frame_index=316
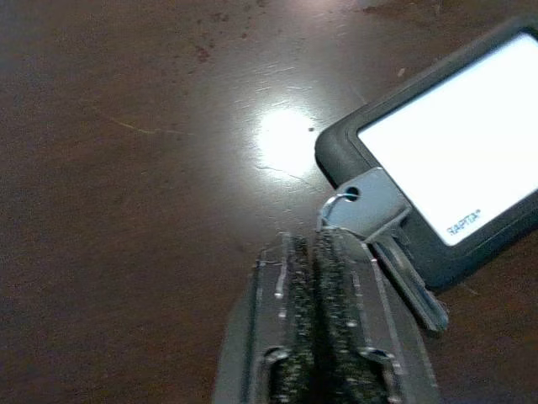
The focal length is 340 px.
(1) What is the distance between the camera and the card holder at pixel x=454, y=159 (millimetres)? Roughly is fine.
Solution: 112 millimeters.
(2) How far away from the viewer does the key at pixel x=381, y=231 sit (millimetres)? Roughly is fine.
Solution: 105 millimeters.
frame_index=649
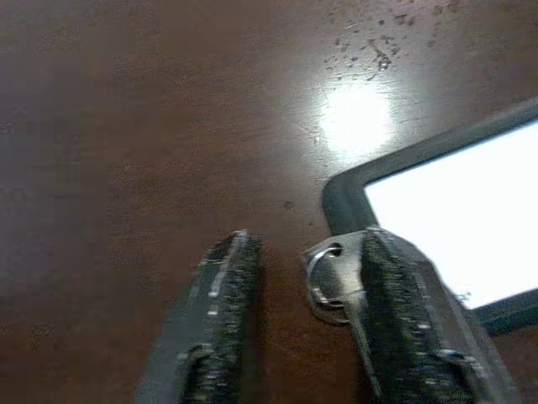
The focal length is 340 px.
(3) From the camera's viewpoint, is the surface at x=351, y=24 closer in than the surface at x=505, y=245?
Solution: No.
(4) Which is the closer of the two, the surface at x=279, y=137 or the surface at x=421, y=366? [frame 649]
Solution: The surface at x=421, y=366.
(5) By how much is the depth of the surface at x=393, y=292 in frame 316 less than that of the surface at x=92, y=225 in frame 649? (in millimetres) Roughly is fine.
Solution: 64 millimeters.
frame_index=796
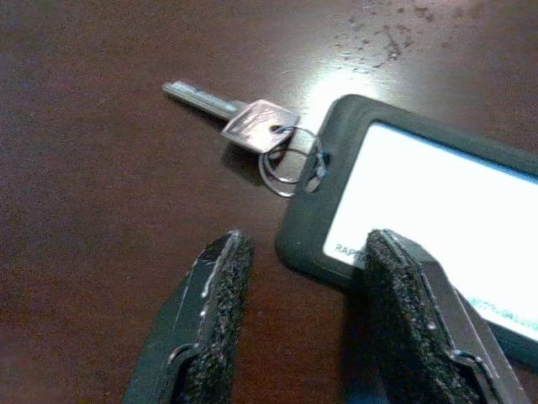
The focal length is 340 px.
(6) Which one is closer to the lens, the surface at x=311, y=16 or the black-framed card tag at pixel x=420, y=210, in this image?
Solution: The black-framed card tag at pixel x=420, y=210.
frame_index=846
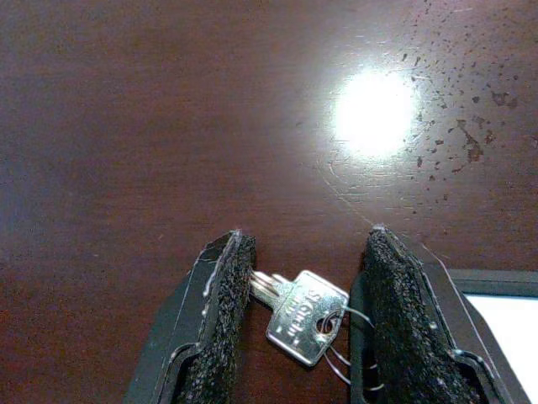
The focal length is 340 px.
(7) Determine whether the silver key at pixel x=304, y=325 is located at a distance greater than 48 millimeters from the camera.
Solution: Yes.
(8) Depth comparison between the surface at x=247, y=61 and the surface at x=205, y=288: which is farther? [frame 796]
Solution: The surface at x=247, y=61.
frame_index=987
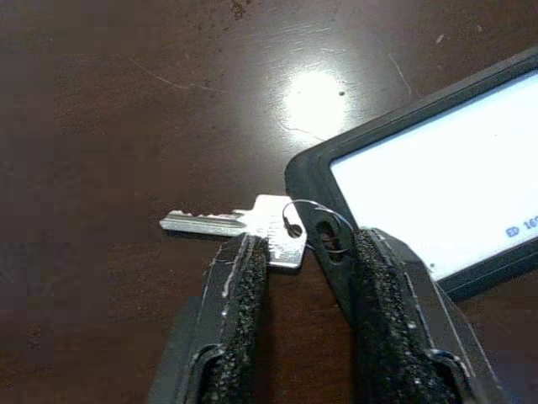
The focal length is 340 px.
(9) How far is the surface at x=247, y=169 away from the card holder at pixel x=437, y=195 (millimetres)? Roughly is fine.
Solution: 65 millimeters.
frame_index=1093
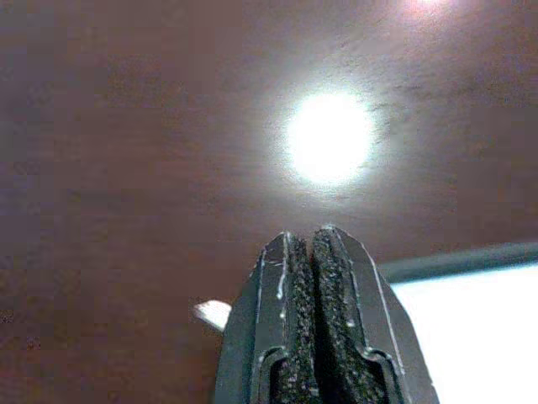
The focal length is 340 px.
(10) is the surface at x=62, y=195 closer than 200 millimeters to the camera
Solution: Yes.
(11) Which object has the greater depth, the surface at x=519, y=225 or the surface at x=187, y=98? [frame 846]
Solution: The surface at x=187, y=98.
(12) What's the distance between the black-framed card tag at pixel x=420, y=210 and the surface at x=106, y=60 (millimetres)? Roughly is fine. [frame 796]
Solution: 138 millimeters.
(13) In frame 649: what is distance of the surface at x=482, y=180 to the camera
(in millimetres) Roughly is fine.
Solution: 113 millimeters.
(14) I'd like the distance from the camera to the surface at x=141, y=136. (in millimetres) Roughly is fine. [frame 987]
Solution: 134 millimeters.
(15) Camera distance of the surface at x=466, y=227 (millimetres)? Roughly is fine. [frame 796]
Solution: 110 millimeters.
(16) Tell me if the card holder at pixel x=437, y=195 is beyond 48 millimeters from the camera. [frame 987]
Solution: Yes.
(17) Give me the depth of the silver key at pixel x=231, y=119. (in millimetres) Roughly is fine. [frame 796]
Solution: 123 millimeters.
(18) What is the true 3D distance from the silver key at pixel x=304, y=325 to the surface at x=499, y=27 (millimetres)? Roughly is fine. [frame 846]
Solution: 132 millimeters.
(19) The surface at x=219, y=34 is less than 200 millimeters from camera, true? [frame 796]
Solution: Yes.
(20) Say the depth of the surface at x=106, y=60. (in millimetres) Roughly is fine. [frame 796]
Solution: 143 millimeters.
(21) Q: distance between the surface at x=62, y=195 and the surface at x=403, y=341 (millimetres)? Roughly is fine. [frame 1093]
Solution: 126 millimeters.
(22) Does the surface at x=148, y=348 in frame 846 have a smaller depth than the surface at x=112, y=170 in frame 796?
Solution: Yes.
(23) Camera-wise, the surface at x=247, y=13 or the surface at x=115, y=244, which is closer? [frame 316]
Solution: The surface at x=115, y=244.
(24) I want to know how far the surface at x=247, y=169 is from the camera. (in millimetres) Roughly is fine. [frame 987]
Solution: 124 millimeters.
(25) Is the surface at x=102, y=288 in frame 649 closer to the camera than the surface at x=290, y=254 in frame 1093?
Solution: No.
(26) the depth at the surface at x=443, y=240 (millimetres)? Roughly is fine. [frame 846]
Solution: 112 millimeters.
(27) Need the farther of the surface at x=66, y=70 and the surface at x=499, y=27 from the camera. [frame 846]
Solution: The surface at x=66, y=70.
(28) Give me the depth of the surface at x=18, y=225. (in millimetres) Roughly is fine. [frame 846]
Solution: 134 millimeters.
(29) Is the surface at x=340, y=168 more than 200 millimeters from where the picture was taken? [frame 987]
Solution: No.
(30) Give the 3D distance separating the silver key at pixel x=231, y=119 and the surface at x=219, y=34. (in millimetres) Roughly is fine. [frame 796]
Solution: 46 millimeters.
